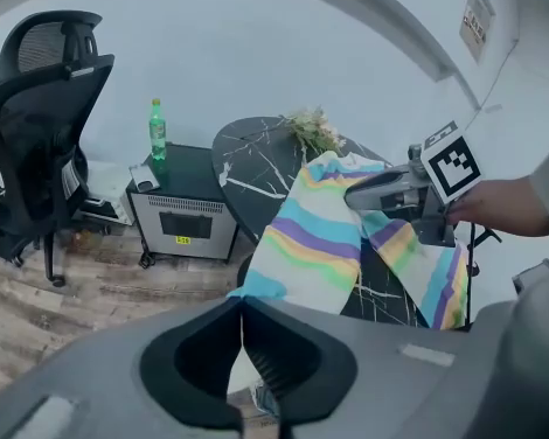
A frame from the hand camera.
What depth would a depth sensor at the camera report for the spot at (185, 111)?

Roughly 72.8 cm from the viewpoint.

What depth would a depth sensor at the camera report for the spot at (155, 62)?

Roughly 50.9 cm from the viewpoint.

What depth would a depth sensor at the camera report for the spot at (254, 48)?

Roughly 60.7 cm from the viewpoint.

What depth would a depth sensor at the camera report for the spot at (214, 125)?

Roughly 83.5 cm from the viewpoint.

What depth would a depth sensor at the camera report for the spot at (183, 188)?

Roughly 54.8 cm from the viewpoint.

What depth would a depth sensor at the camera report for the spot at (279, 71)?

Roughly 72.1 cm from the viewpoint.

